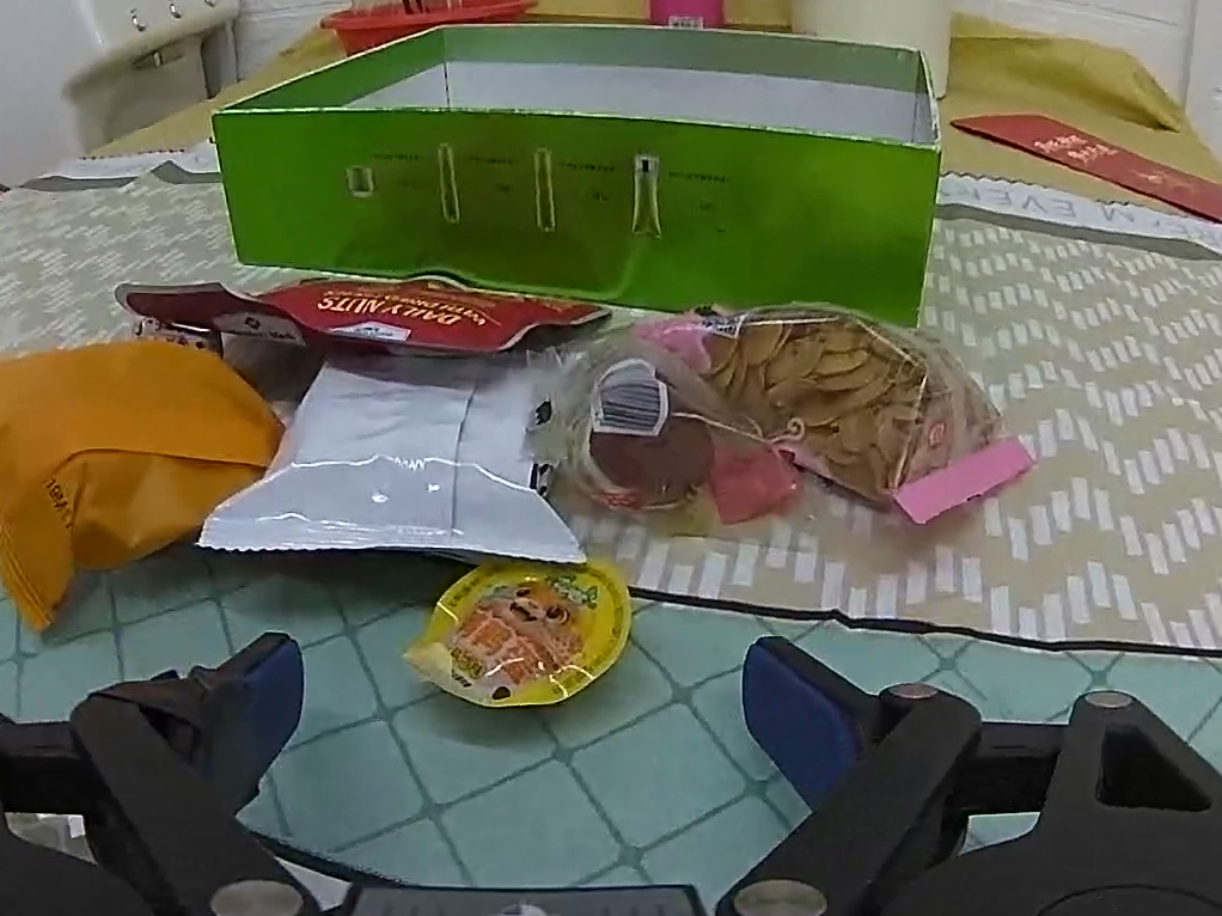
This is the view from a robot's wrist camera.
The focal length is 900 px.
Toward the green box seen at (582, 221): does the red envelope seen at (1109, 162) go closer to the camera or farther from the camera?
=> closer
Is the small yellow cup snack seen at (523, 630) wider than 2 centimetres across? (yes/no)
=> yes
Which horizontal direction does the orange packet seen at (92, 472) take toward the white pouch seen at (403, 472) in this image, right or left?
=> right
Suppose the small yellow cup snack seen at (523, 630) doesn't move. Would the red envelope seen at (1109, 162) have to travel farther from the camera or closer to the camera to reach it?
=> closer
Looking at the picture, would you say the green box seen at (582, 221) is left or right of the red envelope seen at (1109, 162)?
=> left
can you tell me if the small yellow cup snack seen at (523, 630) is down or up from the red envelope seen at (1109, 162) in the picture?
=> down
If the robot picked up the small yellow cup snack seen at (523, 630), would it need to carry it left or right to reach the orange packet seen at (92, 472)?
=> left
